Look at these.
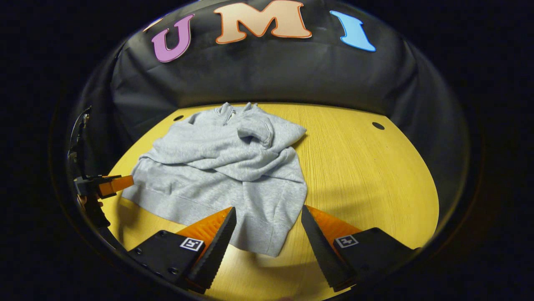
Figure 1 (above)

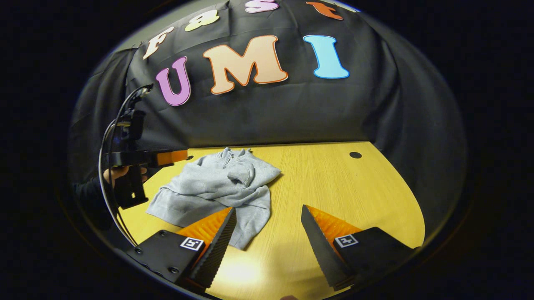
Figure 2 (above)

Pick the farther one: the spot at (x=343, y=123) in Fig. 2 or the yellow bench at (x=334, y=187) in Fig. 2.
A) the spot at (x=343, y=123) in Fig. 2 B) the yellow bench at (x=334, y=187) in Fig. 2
A
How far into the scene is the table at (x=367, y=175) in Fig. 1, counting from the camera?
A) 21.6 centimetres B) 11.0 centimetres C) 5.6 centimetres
A
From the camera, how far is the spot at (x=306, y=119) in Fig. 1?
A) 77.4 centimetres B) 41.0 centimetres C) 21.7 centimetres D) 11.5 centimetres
B
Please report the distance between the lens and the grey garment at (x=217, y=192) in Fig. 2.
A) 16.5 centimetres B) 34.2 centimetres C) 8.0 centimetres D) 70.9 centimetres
B
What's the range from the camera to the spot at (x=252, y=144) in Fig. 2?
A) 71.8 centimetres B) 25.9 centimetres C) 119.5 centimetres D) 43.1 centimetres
A
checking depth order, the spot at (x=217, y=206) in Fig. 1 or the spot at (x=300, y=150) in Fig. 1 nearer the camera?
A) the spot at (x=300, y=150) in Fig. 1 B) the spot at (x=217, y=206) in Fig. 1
B
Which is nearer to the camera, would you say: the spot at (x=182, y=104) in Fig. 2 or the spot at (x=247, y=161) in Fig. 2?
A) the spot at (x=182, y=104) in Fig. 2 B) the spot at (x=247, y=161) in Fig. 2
B
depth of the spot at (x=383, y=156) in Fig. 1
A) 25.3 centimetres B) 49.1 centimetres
A
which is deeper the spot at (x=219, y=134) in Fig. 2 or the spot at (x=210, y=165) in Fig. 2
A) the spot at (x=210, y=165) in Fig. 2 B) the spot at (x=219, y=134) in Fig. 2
B
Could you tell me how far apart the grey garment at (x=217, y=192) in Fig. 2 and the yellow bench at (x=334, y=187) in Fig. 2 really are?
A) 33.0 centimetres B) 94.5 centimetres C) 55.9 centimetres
A
